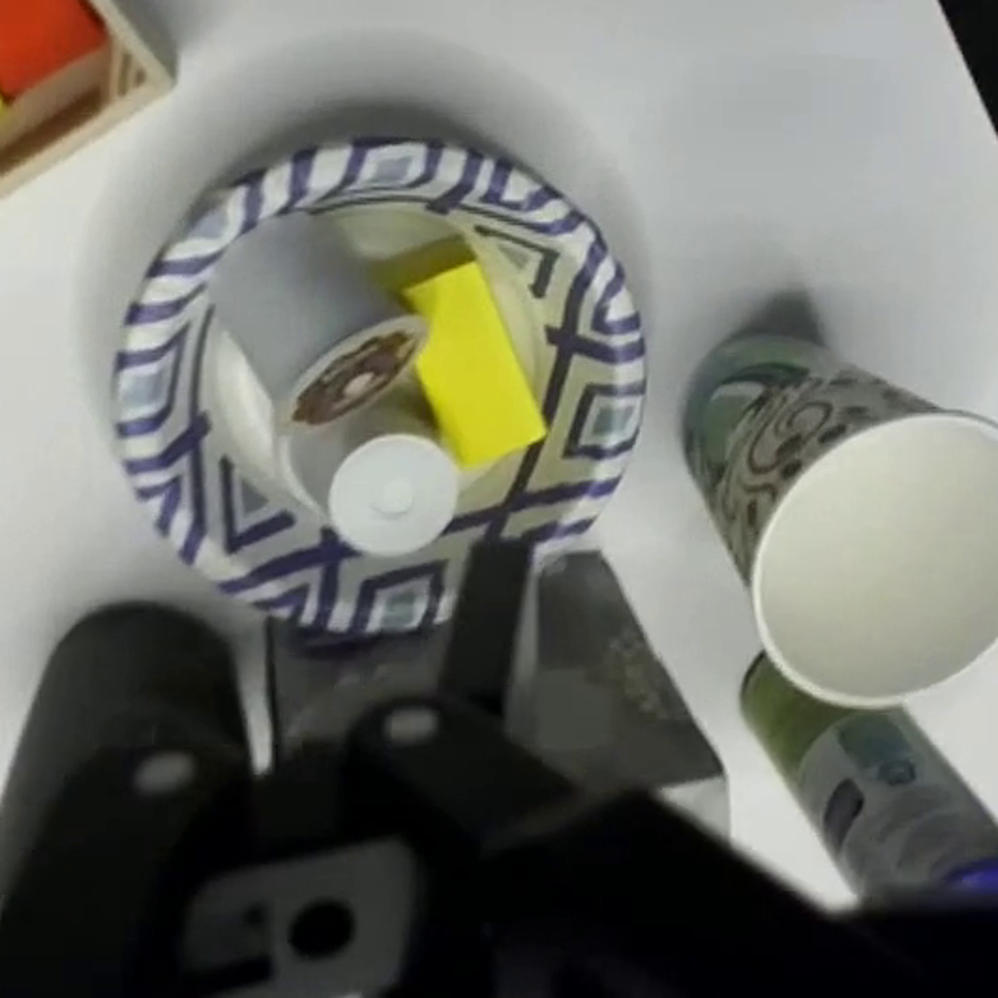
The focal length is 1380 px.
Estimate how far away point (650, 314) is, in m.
0.45
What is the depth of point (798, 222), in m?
0.45
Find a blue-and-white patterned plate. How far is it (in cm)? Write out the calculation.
Location: (402, 192)
Edges: (153, 514), (599, 233)
Size in pixels = sqrt((599 - 153)**2 + (514 - 233)**2) = 527 px
Physical size ~ 14.8 cm
Distance from the camera = focal length * physical size / size in pixels = 1380 * 14.8 / 527 = 38.8 cm
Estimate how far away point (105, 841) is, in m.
0.10
